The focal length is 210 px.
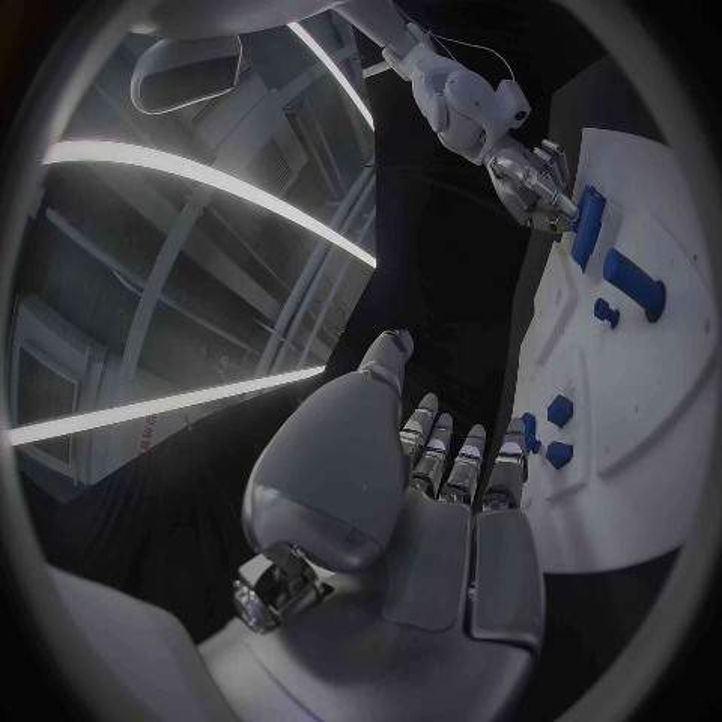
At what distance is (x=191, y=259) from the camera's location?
1.558m

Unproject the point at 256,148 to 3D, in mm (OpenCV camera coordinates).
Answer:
(-1256, -1998, 1701)

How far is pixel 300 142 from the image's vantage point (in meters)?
2.056

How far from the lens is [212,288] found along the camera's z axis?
183.0 cm

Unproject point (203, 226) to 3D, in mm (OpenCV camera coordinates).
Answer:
(-1644, -1113, 1550)

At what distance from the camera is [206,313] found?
1.848 m

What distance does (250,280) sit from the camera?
2127mm

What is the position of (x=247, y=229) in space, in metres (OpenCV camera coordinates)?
(-1.326, -1.206, 1.932)

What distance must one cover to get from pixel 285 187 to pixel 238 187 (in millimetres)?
1289

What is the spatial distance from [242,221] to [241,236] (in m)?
0.140

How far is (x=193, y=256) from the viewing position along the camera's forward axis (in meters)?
1.548

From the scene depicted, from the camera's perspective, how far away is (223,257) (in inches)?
71.40

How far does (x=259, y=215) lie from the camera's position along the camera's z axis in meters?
1.987

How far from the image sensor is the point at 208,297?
1817 mm
